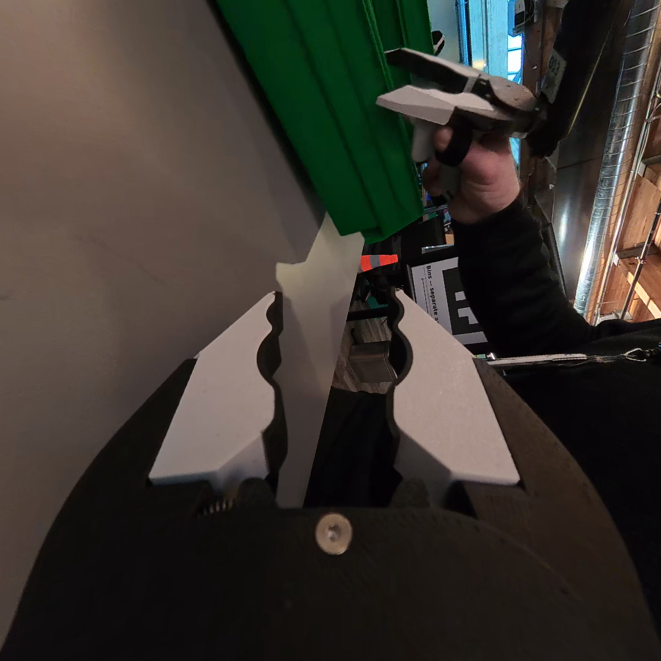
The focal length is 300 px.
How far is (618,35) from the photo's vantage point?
9.069ft

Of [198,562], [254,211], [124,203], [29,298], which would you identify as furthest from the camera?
[254,211]

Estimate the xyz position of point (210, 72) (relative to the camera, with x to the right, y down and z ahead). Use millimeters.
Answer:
(-90, -195, 225)

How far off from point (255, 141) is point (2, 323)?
236mm

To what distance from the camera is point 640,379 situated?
0.259 meters

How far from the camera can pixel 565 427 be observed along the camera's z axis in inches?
10.10

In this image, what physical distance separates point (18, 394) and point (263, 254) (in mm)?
181

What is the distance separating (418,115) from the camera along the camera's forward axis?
252mm

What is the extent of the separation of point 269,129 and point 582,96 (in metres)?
0.284

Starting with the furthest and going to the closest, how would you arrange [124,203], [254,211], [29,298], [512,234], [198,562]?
1. [512,234]
2. [254,211]
3. [124,203]
4. [29,298]
5. [198,562]

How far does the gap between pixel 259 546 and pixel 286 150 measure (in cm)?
35.6

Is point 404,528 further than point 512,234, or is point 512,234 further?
point 512,234

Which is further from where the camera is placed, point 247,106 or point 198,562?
point 247,106

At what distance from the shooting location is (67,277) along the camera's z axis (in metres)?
0.129

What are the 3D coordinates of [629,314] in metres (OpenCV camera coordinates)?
(4.235, -0.233, 4.193)

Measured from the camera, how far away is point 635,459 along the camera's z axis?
0.710 ft

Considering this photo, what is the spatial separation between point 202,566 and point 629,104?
4.490 meters

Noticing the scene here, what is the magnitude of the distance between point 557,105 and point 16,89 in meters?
0.374

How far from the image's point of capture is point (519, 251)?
1.148 feet

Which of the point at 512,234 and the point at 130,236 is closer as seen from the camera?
the point at 130,236

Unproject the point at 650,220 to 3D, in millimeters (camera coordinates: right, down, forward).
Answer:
(3963, -1362, 3630)

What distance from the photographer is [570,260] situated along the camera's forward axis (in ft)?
14.611

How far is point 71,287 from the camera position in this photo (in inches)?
5.12
